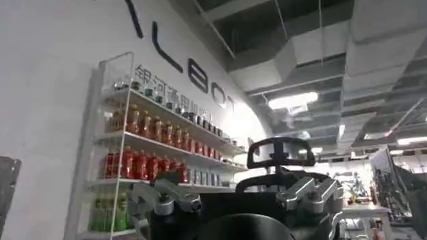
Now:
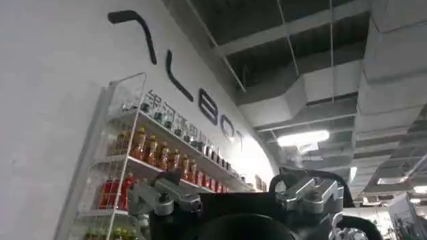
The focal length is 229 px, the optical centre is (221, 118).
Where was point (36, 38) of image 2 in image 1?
[2, 9]
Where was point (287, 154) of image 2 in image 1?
[278, 116]
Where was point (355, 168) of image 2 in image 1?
[343, 126]
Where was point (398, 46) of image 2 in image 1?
[388, 0]
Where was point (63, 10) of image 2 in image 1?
out of view
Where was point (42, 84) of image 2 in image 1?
[20, 62]
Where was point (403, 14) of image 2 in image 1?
out of view
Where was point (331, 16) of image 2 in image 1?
out of view
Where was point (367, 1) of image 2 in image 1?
out of view
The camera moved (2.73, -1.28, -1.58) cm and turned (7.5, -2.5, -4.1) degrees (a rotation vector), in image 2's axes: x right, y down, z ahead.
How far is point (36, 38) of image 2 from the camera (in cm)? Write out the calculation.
Match in image 1: (2, 9)
Lens distortion: small
Without the rotation = (2, 9) rotated by (-7.5, 2.5, 4.1) degrees = (38, 34)
Parallax in y = 34 - 38 = -4 px, too small to triangulate
Depth ≈ 141.1 cm
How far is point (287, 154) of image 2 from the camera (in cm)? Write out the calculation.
Match in image 1: (278, 116)
Lens distortion: small
Without the rotation = (278, 116) rotated by (-7.5, 2.5, 4.1) degrees = (288, 151)
Parallax in y = 151 - 154 = -3 px, too small to triangulate
Depth ≈ 616.7 cm
